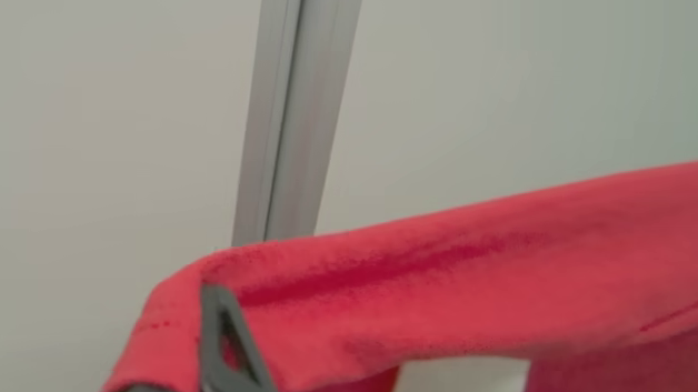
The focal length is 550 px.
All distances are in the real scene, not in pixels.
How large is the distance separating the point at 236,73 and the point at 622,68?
0.36 metres

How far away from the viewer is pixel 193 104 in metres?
0.35

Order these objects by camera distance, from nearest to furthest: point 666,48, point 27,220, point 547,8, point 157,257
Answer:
point 27,220, point 157,257, point 547,8, point 666,48

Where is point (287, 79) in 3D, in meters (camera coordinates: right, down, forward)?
(-0.042, -0.078, 0.374)

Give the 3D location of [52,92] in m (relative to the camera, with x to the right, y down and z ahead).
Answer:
(-0.170, -0.062, 0.294)

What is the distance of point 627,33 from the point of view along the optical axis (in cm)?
53.0

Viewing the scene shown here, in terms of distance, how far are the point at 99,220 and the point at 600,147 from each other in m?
0.46

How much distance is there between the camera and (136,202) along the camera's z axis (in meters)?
0.35

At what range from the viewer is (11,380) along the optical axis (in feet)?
1.15

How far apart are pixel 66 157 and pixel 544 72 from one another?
379 mm

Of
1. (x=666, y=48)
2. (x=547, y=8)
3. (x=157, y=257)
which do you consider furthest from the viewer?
(x=666, y=48)

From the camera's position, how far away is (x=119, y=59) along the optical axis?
12.13 inches

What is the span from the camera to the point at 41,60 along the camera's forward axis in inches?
11.19

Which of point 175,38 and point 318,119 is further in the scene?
point 318,119

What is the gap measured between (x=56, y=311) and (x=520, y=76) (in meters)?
0.40

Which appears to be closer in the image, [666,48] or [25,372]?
[25,372]

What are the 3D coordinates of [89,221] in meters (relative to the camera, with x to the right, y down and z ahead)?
(-0.170, 0.017, 0.337)

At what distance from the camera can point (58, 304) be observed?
347mm

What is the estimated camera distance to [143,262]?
37.0 centimetres

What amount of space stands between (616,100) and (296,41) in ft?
1.07

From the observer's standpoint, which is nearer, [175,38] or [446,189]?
[175,38]

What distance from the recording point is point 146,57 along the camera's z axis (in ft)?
1.04

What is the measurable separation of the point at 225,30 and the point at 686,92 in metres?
0.47
